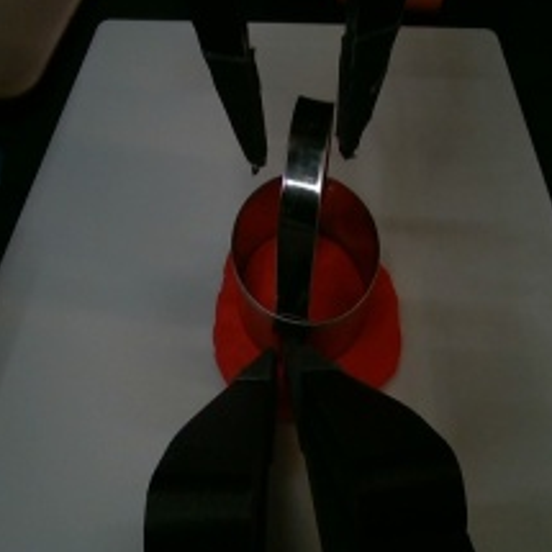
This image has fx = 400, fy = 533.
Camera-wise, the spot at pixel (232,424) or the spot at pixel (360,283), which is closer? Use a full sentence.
Of the spot at pixel (232,424) and the spot at pixel (360,283), the one in front from the camera's view is the spot at pixel (232,424).

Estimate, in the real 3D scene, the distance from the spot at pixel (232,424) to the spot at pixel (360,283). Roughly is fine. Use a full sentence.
The segment joining the spot at pixel (232,424) and the spot at pixel (360,283) has a length of 4 inches.

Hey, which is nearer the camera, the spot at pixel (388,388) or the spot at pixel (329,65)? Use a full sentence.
Of the spot at pixel (388,388) and the spot at pixel (329,65), the shallower in depth is the spot at pixel (388,388).

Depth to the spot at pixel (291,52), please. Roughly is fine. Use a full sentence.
From the lens, the spot at pixel (291,52) is about 10 inches away.

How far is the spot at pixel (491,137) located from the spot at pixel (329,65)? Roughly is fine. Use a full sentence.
In the real scene, the spot at pixel (491,137) and the spot at pixel (329,65) are separated by 4 inches, point to point.

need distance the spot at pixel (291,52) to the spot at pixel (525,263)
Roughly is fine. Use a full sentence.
The spot at pixel (525,263) lies at a distance from the spot at pixel (291,52) of about 6 inches.

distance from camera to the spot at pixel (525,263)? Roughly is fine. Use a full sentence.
In this image, the depth of the spot at pixel (525,263) is roughly 7 inches.

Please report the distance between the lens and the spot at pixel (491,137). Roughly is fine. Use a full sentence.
The distance from the camera to the spot at pixel (491,137) is 9 inches.

